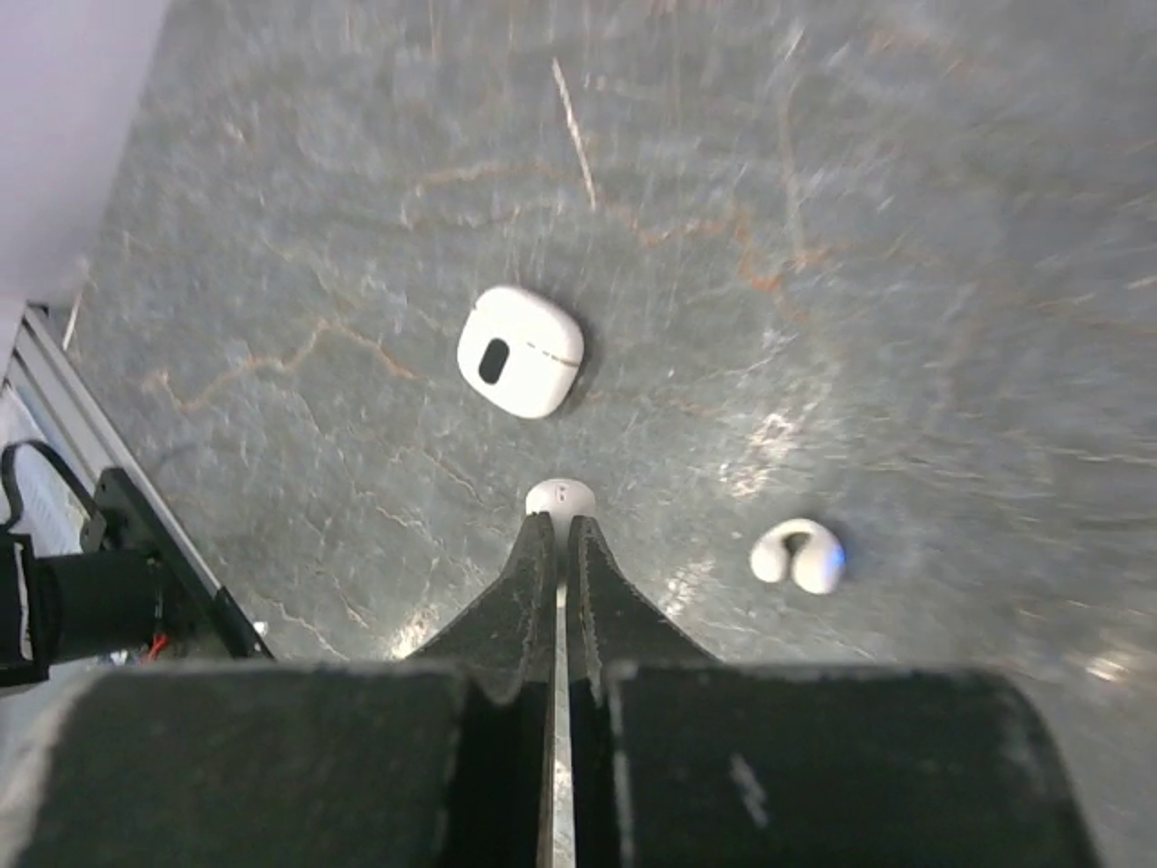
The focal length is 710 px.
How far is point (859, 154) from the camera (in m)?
0.226
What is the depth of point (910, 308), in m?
0.216
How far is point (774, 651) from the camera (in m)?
0.236
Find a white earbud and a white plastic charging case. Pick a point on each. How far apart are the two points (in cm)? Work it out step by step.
White earbud: pixel (818, 565), depth ≈ 21.8 cm
White plastic charging case: pixel (519, 344), depth ≈ 26.9 cm
Offset across the image ≈ 12.1 cm
Depth offset = 26.9 - 21.8 = 5.1 cm
Distance = √(offset across the image² + depth offset²) = √(12.1² + 5.1²) = 13.1 cm
